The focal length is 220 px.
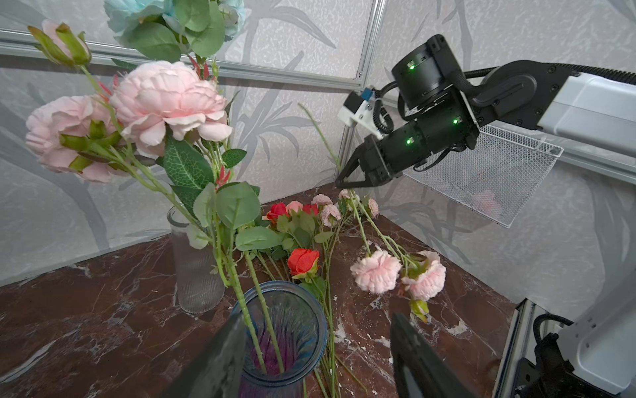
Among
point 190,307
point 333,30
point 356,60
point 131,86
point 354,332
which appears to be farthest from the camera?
point 356,60

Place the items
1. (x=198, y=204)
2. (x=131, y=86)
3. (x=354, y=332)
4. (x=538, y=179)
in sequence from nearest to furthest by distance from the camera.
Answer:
1. (x=131, y=86)
2. (x=198, y=204)
3. (x=354, y=332)
4. (x=538, y=179)

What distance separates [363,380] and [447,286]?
36.4cm

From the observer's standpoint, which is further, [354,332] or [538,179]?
[538,179]

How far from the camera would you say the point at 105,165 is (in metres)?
0.213

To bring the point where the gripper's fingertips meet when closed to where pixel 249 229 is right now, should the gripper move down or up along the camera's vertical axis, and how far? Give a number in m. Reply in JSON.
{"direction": "up", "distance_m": 0.025}

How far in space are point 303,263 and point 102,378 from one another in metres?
0.362

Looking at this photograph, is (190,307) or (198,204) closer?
(198,204)

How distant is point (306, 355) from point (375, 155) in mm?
245

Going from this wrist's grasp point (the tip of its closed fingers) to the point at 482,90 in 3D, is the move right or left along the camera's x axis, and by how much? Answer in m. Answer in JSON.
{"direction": "right", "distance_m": 0.190}

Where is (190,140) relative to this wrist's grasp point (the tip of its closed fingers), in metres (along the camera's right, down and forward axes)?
(-0.097, -0.093, 0.078)

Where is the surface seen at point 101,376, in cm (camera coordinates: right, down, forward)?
(-33.1, 25.5, 34.1)

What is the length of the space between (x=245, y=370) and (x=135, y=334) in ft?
1.113

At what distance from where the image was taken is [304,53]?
66.5cm

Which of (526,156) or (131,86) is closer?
(131,86)

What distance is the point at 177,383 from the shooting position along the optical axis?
61 mm

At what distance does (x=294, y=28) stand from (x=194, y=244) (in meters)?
0.633

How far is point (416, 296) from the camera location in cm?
38.4

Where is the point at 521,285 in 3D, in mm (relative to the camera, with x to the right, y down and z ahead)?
(580, 229, 629)

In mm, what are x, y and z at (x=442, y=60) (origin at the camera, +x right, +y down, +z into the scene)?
(151, -155, 268)

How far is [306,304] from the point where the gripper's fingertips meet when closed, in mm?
179

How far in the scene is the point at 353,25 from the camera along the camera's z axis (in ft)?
2.388

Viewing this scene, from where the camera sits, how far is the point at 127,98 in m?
0.149

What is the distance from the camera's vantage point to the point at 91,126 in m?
0.188

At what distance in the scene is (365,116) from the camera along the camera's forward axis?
348 mm

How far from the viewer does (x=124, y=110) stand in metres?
0.151

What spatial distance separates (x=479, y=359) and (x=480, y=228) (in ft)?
1.148
